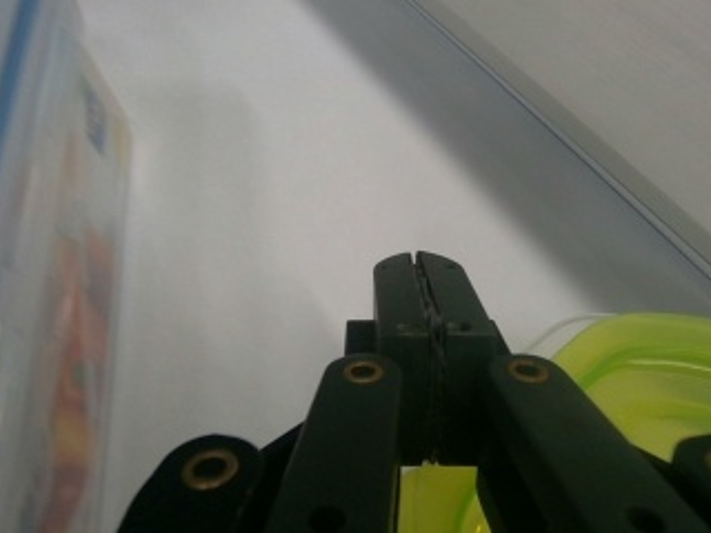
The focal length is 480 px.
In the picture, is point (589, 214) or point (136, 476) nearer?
point (136, 476)

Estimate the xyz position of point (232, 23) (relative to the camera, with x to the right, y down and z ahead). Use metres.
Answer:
(-0.057, -0.113, 0.226)

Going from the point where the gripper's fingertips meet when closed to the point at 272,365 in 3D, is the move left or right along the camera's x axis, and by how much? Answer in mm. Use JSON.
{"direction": "left", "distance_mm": 39}

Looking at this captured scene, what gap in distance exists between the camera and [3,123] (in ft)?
0.376

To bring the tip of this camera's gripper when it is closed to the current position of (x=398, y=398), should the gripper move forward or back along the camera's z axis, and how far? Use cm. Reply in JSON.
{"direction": "back", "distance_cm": 4.6}

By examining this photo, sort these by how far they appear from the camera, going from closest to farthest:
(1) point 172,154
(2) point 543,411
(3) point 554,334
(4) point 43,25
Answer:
(2) point 543,411
(4) point 43,25
(3) point 554,334
(1) point 172,154

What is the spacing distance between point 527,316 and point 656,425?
0.048 metres

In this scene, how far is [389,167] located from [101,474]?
14.0 cm

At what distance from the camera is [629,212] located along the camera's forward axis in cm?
17.7

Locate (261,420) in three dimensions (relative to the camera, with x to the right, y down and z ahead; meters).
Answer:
(-0.029, 0.047, 0.149)

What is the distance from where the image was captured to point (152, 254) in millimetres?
174

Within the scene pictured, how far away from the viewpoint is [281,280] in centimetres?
16.9

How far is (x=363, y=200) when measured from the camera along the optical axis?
0.183m

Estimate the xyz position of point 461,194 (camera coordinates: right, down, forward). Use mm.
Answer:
(40, -28, 183)

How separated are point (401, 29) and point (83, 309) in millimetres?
178

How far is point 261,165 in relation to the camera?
0.190 m

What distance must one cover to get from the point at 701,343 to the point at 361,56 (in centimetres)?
17.1

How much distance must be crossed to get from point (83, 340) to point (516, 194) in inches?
6.03

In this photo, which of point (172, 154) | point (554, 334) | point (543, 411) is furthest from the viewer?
point (172, 154)

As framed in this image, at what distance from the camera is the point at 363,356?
7.6 cm

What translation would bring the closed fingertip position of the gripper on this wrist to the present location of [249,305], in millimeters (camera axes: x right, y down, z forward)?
(-48, 7, 53)

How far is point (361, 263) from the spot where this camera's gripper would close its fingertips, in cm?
6.1

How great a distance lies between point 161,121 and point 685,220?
201 millimetres

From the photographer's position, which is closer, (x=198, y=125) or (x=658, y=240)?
(x=658, y=240)

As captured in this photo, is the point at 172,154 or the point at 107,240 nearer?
the point at 107,240

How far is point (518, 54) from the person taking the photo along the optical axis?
193 mm

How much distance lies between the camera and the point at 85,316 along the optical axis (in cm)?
14.2
